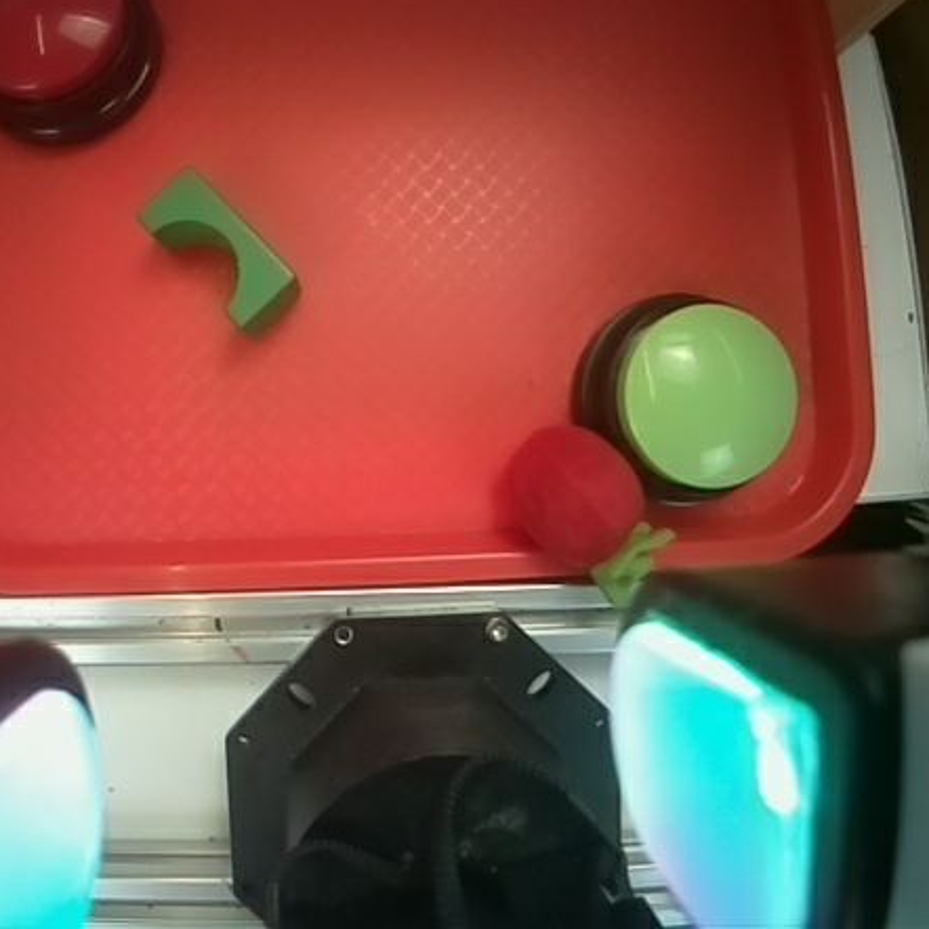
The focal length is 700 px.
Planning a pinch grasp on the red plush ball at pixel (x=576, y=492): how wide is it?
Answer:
A gripper closing on the red plush ball at pixel (x=576, y=492) needs an opening of about 5.1 cm.
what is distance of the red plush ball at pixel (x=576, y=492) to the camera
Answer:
The camera is separated from the red plush ball at pixel (x=576, y=492) by 24.8 cm.
